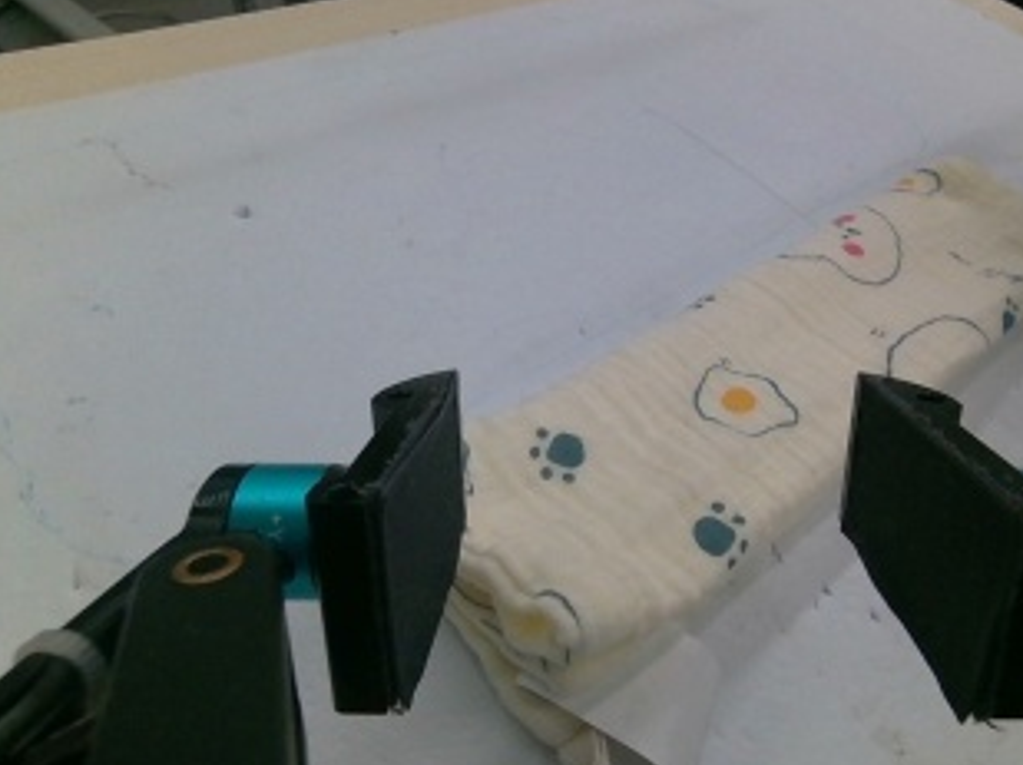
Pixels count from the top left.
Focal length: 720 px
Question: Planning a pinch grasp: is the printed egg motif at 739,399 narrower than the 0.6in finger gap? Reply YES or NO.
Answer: NO

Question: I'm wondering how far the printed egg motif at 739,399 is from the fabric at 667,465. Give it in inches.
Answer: About 1.4in, straight-line.

